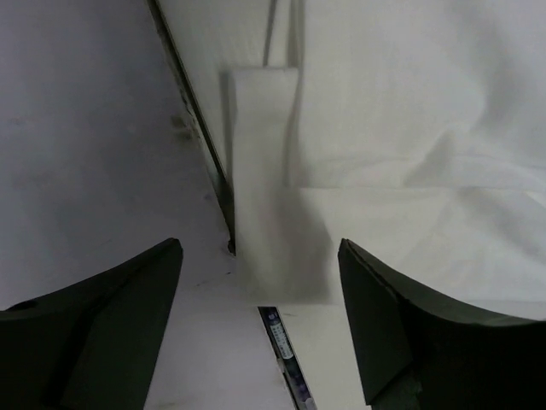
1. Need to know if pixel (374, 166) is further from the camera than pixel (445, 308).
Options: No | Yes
Yes
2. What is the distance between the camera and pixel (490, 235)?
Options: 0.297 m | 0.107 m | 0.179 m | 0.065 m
0.179 m
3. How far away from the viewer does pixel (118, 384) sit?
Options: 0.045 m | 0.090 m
0.090 m
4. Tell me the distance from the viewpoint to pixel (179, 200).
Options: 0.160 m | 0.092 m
0.160 m
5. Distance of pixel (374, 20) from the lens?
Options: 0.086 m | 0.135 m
0.135 m
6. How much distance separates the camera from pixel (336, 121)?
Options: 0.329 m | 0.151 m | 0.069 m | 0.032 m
0.151 m
